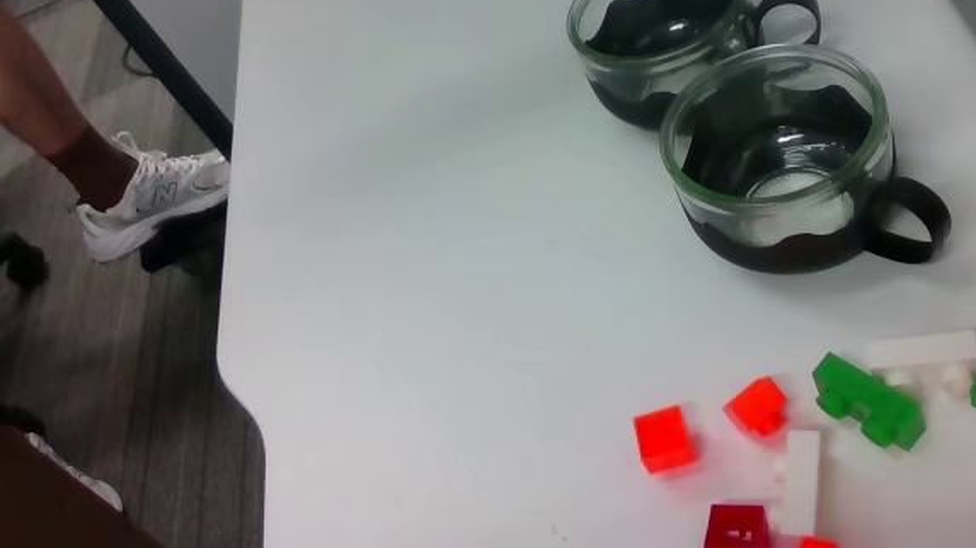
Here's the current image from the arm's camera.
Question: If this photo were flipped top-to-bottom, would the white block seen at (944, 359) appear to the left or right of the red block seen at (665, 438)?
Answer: Right.

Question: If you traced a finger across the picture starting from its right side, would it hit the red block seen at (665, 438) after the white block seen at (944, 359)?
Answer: Yes.

